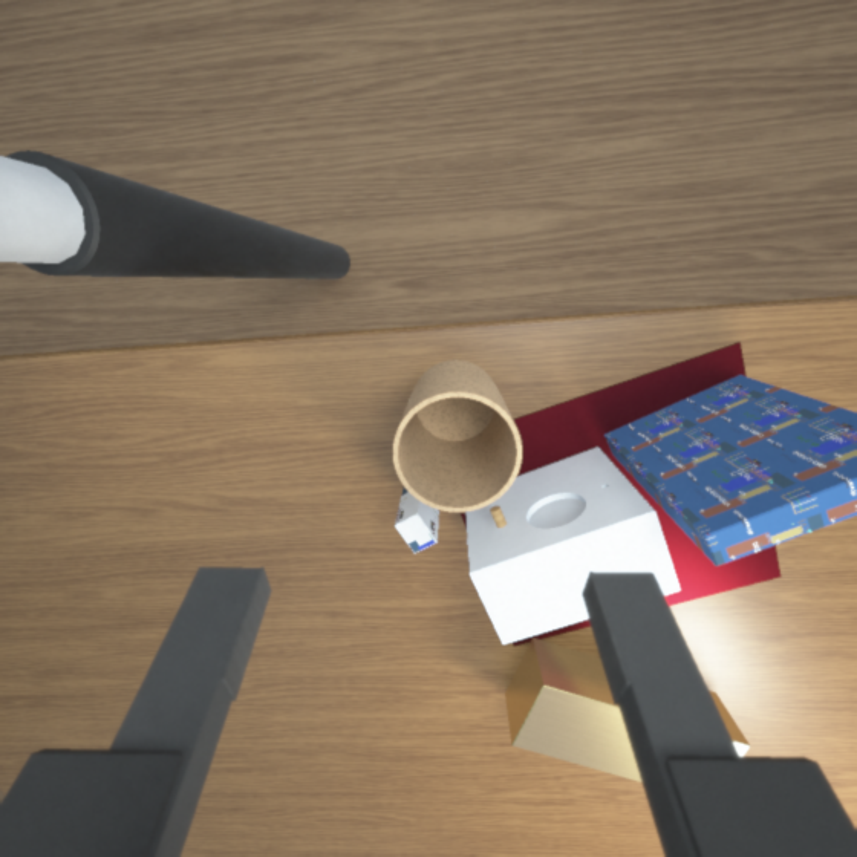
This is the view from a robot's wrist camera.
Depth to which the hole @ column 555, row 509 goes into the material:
5 millimetres
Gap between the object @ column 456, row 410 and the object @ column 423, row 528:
34 millimetres
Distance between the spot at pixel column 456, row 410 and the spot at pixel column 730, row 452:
206 millimetres
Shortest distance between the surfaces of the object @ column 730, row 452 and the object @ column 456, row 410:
97 millimetres
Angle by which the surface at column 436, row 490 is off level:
90 deg
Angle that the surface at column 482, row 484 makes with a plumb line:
0 deg
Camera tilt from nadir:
18 deg
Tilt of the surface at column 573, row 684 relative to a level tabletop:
89 deg
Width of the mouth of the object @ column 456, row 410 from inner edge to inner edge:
75 millimetres
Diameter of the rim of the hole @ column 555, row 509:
46 millimetres
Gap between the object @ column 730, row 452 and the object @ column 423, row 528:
161 millimetres
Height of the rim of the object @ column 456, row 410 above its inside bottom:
124 millimetres
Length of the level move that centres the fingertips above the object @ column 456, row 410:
39 millimetres
